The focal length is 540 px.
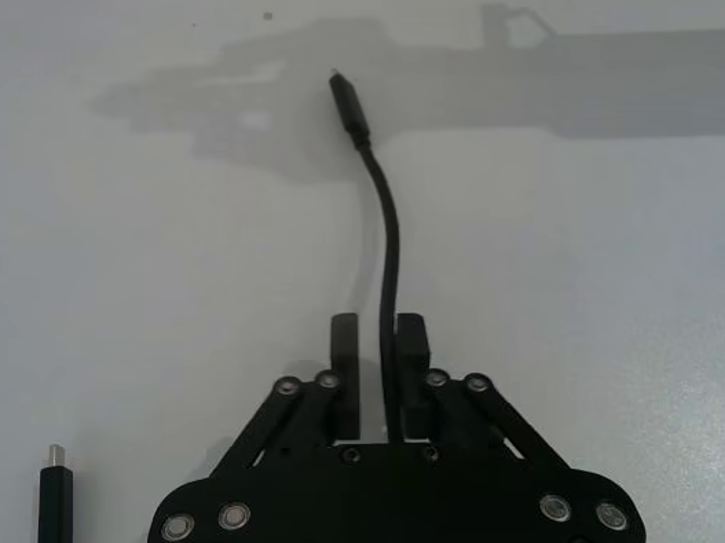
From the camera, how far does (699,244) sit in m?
0.203

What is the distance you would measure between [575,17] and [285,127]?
156 mm

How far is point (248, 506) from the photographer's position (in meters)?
0.102

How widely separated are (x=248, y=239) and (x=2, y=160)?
14.2cm

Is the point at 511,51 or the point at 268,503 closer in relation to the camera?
the point at 268,503

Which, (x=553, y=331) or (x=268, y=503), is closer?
(x=268, y=503)

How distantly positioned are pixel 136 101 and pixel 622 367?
0.819ft

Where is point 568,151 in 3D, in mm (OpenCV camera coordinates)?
(87, -50, 231)

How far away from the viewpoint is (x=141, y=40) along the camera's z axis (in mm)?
297

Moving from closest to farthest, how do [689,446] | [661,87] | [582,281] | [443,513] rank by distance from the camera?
[443,513]
[689,446]
[582,281]
[661,87]

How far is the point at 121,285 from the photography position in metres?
0.219

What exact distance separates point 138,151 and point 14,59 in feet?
0.371

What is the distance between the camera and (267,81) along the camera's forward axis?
0.888ft

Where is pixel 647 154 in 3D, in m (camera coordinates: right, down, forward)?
(0.118, -0.049, 0.226)

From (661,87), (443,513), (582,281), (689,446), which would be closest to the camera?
(443,513)

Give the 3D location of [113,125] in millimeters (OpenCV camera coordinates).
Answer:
(-122, -71, 266)

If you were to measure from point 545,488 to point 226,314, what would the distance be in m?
0.137

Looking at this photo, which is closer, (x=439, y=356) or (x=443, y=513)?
(x=443, y=513)

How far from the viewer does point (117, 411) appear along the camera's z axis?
0.620ft

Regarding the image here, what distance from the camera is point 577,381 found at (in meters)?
0.179

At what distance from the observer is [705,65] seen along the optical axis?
25.0cm

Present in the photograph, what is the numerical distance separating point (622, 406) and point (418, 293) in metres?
0.078

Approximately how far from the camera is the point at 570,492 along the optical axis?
10.5cm
